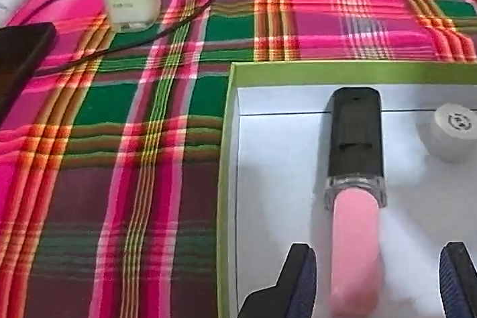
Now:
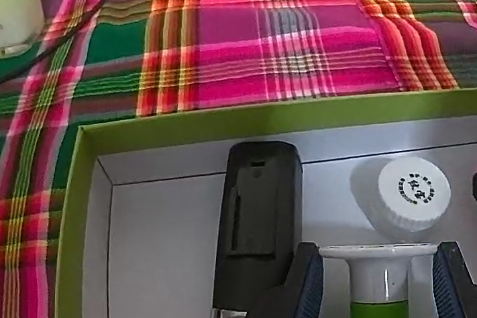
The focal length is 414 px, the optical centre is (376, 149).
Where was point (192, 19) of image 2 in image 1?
[289, 18]
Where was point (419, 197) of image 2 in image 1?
[461, 126]
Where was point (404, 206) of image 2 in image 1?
[451, 130]
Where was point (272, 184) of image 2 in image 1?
[366, 110]
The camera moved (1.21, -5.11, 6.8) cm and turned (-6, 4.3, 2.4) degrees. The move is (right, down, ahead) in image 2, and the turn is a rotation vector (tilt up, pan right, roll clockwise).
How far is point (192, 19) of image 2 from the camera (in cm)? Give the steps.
Same point in image 1: (289, 18)
Lens distortion: too large to triangulate
Estimated depth ≈ 20.3 cm
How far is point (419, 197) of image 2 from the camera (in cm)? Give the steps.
Same point in image 1: (461, 126)
Lens distortion: small
With the camera's turn undone = (461, 126) rotated by (6, -4.3, -2.4) degrees = (428, 80)
Shift in y = 80 − 197 = -117 px
Pixels from centre = 80 − 149 = -69 px
Depth = (focal length × move down − pixels from centre × move ahead) ÷ shift = (414 × (-5.11) − (-69) × 6.8) ÷ (-117) = (-2115.54 − (-469.2)) ÷ (-117) = -1646.34 ÷ (-117) = 14.1 cm
